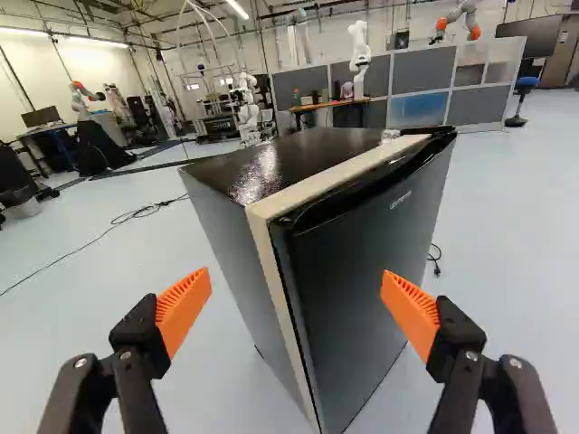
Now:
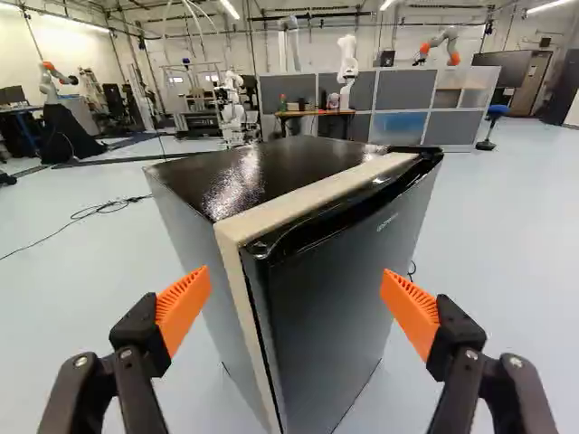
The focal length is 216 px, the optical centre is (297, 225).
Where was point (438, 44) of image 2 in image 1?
[456, 19]
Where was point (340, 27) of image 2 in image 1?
[350, 13]
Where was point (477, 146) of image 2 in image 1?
[506, 123]
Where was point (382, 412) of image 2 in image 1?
[410, 392]
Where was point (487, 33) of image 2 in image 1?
[510, 1]
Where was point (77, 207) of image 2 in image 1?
[115, 213]
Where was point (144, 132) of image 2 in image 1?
[168, 140]
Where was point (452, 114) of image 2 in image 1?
[476, 91]
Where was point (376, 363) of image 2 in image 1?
[404, 342]
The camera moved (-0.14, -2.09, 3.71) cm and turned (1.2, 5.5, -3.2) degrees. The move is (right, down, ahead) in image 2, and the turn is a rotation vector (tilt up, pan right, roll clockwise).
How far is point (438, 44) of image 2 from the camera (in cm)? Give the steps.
Match in image 1: (456, 19)
Lens distortion: too large to triangulate
Estimated depth ≈ 313.8 cm
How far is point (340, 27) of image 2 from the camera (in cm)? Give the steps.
Match in image 1: (350, 13)
Lens distortion: too large to triangulate
Estimated depth ≈ 620.3 cm
